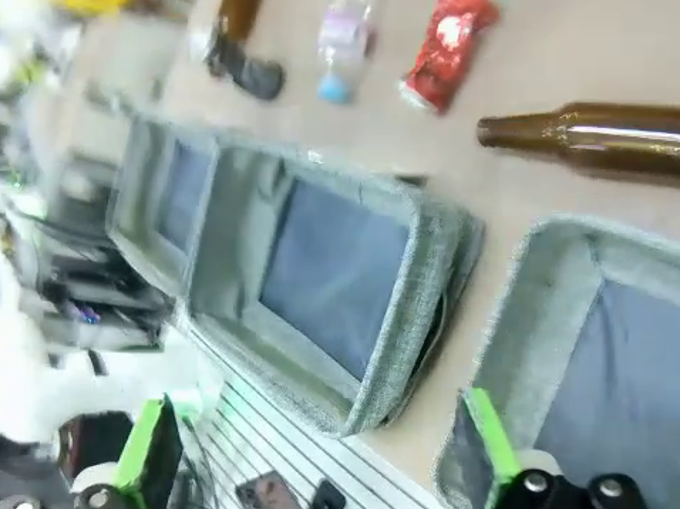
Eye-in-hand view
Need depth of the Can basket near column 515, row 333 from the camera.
roughly 366 mm
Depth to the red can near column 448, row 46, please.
roughly 455 mm
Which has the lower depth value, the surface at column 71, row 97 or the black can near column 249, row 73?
the black can near column 249, row 73
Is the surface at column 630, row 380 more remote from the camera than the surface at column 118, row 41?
nope
